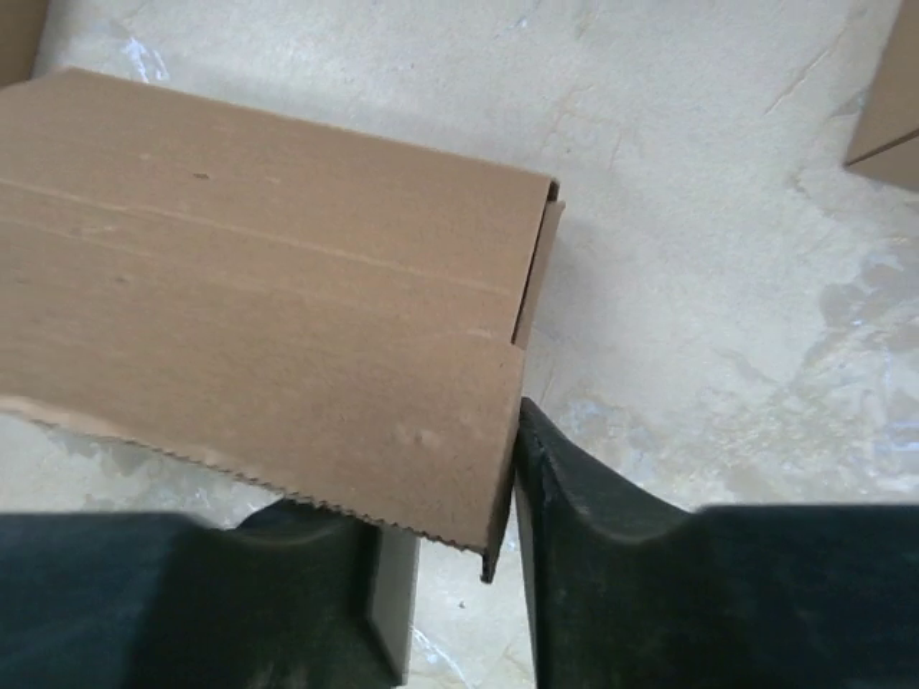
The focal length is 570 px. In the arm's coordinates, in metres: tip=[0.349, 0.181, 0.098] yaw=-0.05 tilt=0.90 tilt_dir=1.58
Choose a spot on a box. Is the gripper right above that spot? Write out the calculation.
Box: at (882, 154)
Where the gripper would land: (464, 412)
Offset right in the image ≈ 0.148 m
Offset up in the image ≈ 0.087 m
Image right, in the arm's axes = (cos(yaw), sin(yaw)) = (cos(-0.05), sin(-0.05)) = (0.999, -0.050)
Image up, in the arm's axes = (-sin(yaw), cos(yaw)) = (0.050, 0.999)
Move = offset right · image right + offset up · image up = 0.148 · (0.999, -0.050) + 0.087 · (0.050, 0.999) = (0.152, 0.080) m
New position = tip + move = (0.349, 0.181) + (0.152, 0.080) = (0.501, 0.261) m
Distance to move = √(0.152² + 0.080²) = 0.172 m
Lined up (within 0.02 m)? 0.172 ≥ 0.02, so no
